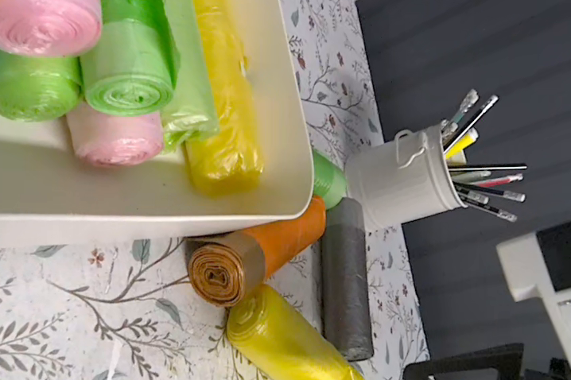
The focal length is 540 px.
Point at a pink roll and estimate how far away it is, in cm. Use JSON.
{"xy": [110, 141], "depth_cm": 28.5}
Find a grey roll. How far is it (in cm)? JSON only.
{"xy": [344, 241], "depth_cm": 51.1}
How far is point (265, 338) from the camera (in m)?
0.371
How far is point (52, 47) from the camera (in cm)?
23.0
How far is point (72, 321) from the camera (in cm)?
28.6
